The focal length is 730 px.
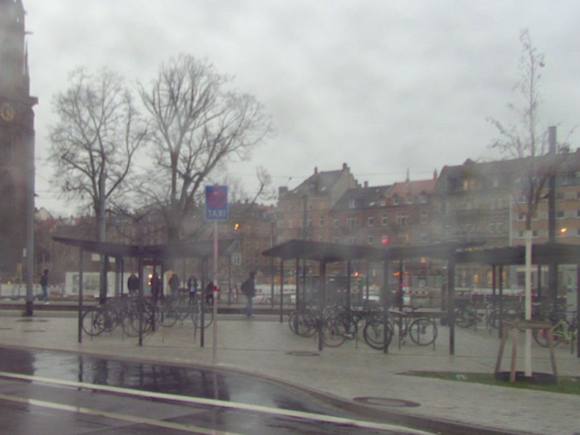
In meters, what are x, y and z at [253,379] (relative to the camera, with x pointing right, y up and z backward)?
(-0.58, -2.42, -11.30)

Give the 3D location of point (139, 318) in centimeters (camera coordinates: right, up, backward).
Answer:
(-428, -280, -2040)

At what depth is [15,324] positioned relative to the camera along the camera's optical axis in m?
24.1

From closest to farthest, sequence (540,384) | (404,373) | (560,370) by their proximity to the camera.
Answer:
1. (540,384)
2. (404,373)
3. (560,370)

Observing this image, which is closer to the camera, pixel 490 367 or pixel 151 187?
pixel 490 367

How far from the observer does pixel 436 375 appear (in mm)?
14385

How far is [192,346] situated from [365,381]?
6.53m

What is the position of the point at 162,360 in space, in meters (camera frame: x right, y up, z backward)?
(-2.40, -2.65, -13.68)

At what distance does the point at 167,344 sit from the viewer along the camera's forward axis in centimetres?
1811

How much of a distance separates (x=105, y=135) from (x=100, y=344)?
49933 millimetres

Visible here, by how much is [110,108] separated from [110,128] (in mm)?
2704

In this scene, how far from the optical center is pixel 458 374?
1478 cm

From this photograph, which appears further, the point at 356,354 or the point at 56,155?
the point at 56,155

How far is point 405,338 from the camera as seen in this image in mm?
19913

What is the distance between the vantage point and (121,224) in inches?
2841

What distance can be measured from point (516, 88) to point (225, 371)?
6.92m

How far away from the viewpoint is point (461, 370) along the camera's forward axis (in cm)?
1553

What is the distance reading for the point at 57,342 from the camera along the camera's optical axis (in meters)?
17.4

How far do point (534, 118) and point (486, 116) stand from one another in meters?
0.76

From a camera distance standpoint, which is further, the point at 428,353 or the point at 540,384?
the point at 428,353

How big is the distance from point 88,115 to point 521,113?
5829 centimetres

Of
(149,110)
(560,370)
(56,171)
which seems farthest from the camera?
(149,110)

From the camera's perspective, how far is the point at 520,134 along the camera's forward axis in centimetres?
1343
